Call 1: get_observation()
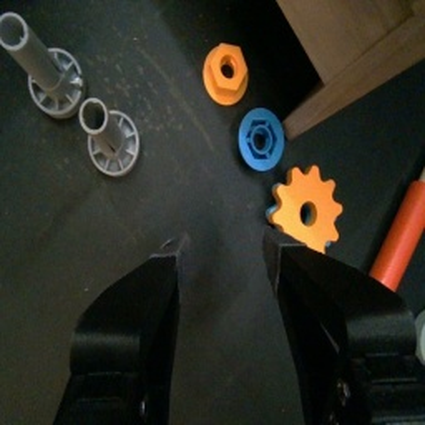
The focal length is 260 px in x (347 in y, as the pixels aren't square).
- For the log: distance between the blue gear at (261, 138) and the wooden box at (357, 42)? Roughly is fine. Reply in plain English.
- Just about 82 millimetres.
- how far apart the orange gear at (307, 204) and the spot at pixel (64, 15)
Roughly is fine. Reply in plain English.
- Around 191 millimetres, point to point.
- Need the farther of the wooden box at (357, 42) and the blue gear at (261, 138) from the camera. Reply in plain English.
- It would be the blue gear.
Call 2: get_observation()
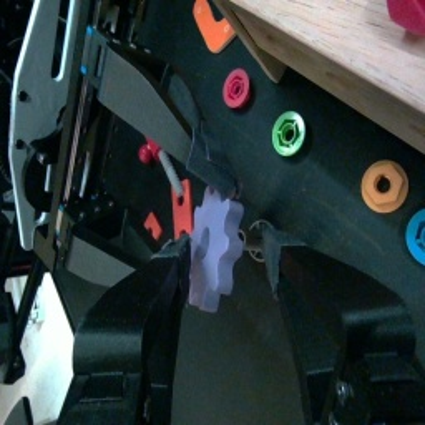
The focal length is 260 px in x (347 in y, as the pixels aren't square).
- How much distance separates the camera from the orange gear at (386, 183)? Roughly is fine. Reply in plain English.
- Somewhere near 212 millimetres.
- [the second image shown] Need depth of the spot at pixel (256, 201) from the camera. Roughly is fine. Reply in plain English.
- Maybe 278 millimetres.
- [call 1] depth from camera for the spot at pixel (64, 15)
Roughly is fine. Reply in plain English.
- Somewhere near 170 millimetres.
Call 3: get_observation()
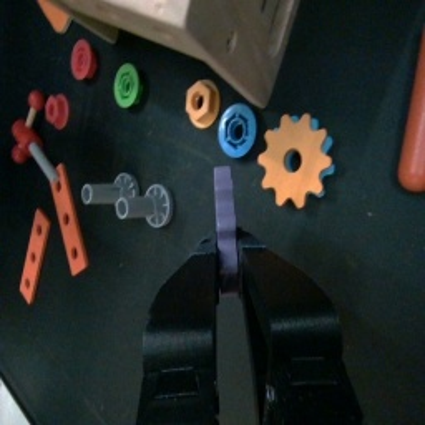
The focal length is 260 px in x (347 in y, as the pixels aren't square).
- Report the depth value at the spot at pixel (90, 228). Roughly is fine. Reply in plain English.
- The depth is 315 millimetres.
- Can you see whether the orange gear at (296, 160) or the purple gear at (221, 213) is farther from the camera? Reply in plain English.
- My answer is the orange gear.
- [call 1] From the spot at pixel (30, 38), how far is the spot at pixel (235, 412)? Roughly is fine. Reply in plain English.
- Around 207 millimetres.
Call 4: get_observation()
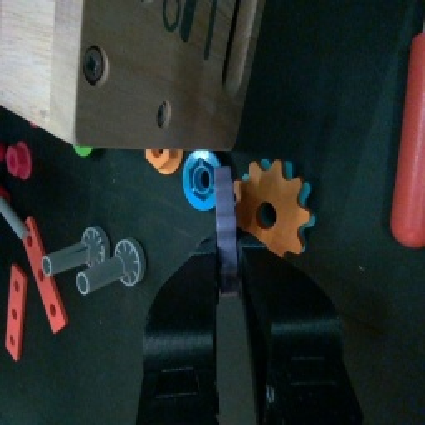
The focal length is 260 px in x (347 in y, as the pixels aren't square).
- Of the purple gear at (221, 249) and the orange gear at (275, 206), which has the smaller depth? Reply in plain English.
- The purple gear is the nearer one.
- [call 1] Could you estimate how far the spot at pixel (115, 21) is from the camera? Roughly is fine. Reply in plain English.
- Estimated at 176 millimetres.
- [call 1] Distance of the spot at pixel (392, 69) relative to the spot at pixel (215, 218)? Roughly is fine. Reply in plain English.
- Roughly 118 millimetres in a straight line.
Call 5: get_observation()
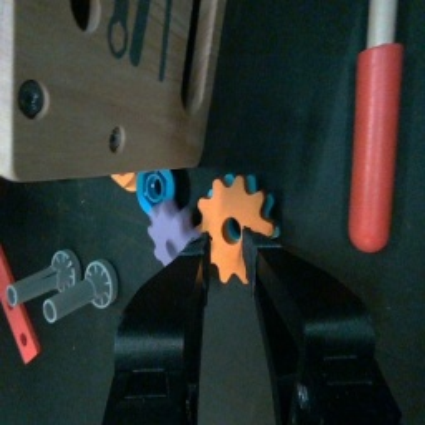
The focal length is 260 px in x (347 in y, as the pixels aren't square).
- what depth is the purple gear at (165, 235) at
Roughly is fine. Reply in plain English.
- It's 188 millimetres away.
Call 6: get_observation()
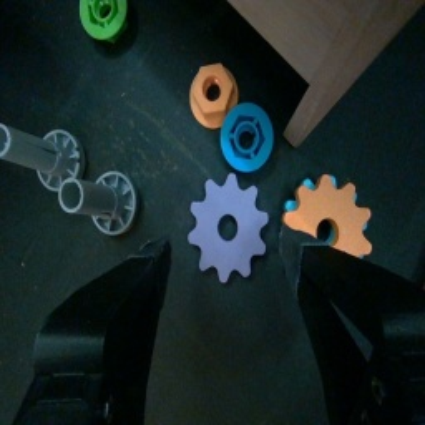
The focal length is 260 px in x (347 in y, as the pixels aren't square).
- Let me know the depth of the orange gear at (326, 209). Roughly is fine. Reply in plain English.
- The orange gear at (326, 209) sits about 154 millimetres away.
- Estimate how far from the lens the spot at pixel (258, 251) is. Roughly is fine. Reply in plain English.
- Somewhere near 167 millimetres.
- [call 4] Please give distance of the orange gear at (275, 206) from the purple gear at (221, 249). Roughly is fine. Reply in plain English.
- About 54 millimetres.
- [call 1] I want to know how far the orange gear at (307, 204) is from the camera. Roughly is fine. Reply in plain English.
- Around 186 millimetres.
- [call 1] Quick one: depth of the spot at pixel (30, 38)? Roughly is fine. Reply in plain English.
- Its depth is about 121 millimetres.
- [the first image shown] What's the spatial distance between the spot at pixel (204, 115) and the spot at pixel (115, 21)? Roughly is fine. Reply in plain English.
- Close to 77 millimetres.
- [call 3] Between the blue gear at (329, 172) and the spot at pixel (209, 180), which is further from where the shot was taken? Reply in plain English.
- That would be the spot at pixel (209, 180).
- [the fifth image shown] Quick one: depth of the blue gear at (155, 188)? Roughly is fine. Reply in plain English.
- Maybe 191 millimetres.
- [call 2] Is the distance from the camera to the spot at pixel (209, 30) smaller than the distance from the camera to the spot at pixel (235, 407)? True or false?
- false
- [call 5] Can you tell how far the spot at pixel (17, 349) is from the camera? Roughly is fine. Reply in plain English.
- 308 millimetres, roughly.
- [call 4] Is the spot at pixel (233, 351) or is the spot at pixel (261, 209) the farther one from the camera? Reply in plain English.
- Farther: the spot at pixel (233, 351)
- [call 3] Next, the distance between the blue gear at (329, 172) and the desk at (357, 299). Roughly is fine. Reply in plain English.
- roughly 73 millimetres
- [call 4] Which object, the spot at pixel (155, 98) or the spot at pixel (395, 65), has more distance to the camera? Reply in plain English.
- The spot at pixel (395, 65), I'd say.
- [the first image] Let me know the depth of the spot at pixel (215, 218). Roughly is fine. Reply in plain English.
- About 185 millimetres.
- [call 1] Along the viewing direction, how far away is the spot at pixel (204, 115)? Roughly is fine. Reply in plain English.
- I'd say 185 millimetres.
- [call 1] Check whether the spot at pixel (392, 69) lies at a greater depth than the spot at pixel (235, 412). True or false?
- false
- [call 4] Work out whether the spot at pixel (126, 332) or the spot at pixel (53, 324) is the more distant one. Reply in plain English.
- The spot at pixel (53, 324) lies farther out.
